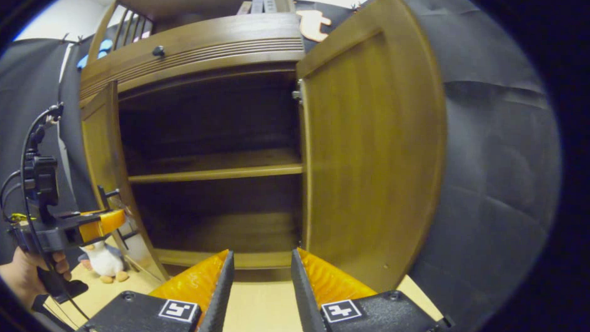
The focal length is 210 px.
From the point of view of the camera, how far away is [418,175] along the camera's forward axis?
0.421 ft

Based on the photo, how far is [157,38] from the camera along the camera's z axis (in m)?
0.267

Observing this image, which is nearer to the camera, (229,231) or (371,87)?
(371,87)

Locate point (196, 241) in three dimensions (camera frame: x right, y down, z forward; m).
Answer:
(-0.307, 0.276, 0.538)

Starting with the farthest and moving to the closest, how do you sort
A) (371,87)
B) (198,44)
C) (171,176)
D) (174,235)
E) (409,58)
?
1. (174,235)
2. (171,176)
3. (198,44)
4. (371,87)
5. (409,58)

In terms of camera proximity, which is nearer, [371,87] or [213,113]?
[371,87]

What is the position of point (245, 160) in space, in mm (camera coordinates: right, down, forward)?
(-123, -17, 489)

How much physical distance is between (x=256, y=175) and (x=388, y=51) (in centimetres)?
32.1

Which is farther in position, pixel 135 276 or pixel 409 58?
pixel 135 276

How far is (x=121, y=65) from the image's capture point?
267 mm

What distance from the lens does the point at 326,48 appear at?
0.215 meters

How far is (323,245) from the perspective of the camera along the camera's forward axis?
33.1cm

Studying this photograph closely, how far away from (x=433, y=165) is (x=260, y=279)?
58.7 centimetres

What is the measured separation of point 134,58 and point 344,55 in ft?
1.410

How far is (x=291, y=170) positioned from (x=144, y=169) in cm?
40.9

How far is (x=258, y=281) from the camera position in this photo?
0.498 metres

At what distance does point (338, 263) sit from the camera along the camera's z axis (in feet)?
0.894

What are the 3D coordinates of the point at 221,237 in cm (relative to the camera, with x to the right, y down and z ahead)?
(-23.2, 26.6, 58.1)

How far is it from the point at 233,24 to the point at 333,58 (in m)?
0.245

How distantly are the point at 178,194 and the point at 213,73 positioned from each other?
61.9cm

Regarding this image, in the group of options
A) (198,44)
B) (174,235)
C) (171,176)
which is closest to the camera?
(198,44)

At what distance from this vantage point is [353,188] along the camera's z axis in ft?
0.747

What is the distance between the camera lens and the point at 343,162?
244mm
